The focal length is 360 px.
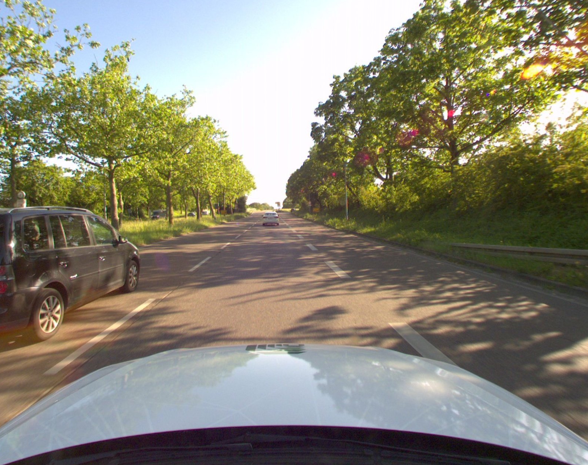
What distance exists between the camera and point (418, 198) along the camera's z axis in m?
23.6

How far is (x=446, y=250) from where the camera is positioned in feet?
39.5

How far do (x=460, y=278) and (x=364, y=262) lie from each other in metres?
3.09

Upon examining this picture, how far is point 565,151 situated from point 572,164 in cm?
192

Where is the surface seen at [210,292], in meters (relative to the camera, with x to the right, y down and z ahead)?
(-1.69, 1.17, 7.14)

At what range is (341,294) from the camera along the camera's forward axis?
691 cm

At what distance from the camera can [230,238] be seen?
22171 millimetres

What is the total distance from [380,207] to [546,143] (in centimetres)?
2066

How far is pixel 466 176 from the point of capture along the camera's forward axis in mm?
17397

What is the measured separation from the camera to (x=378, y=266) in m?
10.5

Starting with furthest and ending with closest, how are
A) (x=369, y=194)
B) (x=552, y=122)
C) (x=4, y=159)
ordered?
(x=369, y=194) > (x=4, y=159) > (x=552, y=122)

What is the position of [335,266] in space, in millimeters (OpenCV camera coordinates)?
(1175, 939, 10564)

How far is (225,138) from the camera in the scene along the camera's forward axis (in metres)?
44.2

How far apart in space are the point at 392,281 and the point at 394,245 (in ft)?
27.6

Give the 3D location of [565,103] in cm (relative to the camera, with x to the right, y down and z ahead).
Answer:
(1058, -503, 1450)

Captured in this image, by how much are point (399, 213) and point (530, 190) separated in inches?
544

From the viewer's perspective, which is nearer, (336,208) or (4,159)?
(4,159)

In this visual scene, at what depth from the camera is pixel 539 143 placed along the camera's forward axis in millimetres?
15238

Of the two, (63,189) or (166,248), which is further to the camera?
(63,189)

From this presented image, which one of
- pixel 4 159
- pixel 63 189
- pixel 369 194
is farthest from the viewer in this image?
pixel 63 189

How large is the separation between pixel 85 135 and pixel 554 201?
21.7 meters

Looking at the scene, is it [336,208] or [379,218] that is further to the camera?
[336,208]

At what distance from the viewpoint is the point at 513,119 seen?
17813mm
